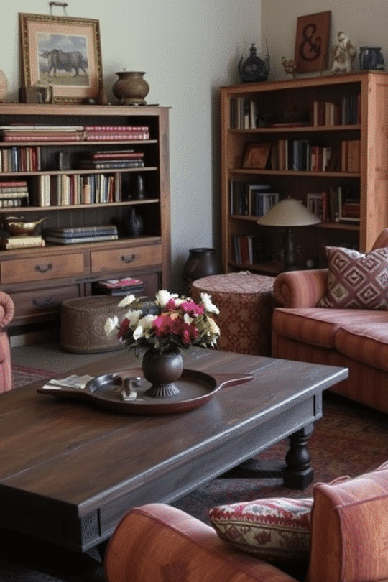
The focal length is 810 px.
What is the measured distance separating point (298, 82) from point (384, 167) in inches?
36.1

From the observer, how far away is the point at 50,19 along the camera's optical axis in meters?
5.44

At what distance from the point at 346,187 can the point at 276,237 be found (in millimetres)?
901

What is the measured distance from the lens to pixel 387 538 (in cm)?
139

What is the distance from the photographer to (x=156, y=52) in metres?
6.16

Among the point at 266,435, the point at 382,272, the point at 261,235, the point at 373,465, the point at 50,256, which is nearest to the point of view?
the point at 266,435

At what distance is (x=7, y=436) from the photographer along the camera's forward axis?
8.58 feet

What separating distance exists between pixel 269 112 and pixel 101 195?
5.95 ft

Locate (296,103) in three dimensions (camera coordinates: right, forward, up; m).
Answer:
(0.83, 6.46, 1.52)

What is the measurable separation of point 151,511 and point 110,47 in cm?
470

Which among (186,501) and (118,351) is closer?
(186,501)

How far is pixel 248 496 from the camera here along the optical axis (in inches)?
124

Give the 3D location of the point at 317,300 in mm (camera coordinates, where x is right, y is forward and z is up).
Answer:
(691, 4560, -50)

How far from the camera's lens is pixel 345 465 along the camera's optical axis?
11.5ft

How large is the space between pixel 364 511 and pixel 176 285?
5.14 metres

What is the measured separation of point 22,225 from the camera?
210 inches

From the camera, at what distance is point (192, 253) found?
6238 millimetres

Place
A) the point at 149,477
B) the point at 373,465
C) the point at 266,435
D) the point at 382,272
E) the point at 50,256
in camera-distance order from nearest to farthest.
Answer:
1. the point at 149,477
2. the point at 266,435
3. the point at 373,465
4. the point at 382,272
5. the point at 50,256

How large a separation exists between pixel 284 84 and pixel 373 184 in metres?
1.10

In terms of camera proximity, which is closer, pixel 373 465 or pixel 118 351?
pixel 373 465

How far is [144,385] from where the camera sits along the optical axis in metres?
3.04

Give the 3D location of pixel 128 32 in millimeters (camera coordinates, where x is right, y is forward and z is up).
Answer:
(-491, 5950, 1957)

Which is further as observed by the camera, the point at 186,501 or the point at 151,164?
the point at 151,164
